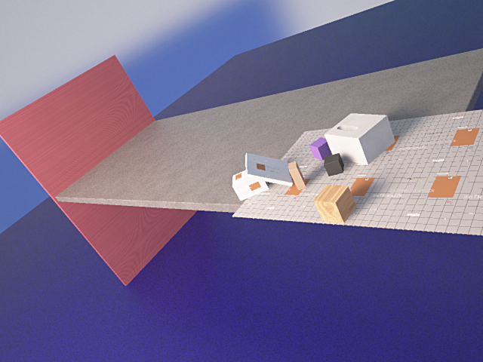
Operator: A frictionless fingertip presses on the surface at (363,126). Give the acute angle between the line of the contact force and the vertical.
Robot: 0°
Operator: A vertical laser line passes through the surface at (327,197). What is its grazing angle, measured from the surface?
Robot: 90°
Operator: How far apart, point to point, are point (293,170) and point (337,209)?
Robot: 20 cm
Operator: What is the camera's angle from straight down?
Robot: 65°
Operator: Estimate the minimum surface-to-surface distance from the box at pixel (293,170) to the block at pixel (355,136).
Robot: 10 cm
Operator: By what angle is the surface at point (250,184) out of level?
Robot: 89°
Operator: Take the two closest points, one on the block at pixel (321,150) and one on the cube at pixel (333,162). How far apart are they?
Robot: 5 cm
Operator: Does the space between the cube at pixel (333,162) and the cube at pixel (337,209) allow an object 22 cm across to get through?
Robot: no
